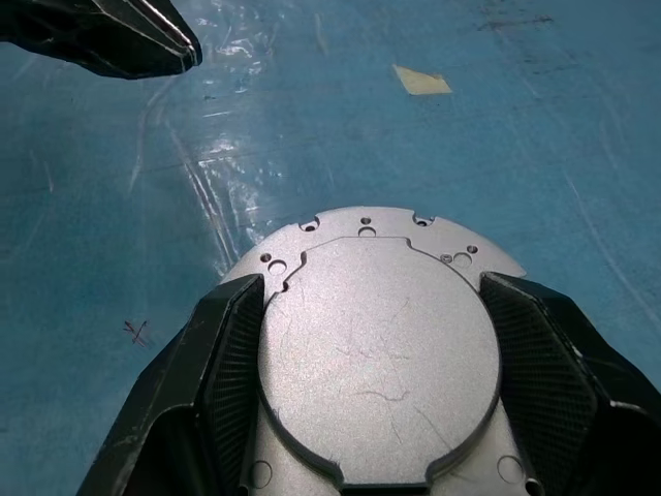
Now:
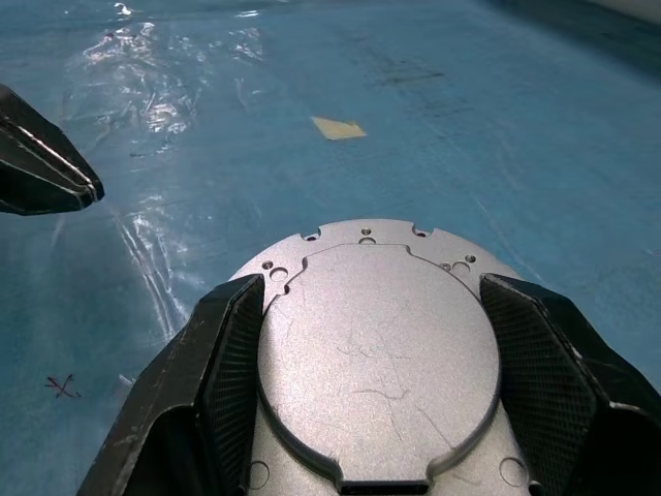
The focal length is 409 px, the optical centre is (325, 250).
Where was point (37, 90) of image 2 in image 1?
hidden
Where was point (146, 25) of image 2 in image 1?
out of view
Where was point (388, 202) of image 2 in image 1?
[468, 173]
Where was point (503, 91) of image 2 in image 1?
[623, 43]
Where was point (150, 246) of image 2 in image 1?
[220, 200]
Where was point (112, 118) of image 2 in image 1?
hidden
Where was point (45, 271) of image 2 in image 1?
[124, 216]
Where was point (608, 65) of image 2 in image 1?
out of view
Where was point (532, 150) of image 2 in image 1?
[646, 123]
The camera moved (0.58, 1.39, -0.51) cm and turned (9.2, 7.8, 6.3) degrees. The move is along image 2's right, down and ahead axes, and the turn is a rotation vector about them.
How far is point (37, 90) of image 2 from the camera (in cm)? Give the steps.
Match in image 1: hidden, so can't triangulate
Depth ≈ 26.0 cm
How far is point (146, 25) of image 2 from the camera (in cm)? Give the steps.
Match in image 1: out of view, so can't triangulate
Depth ≈ 35.5 cm
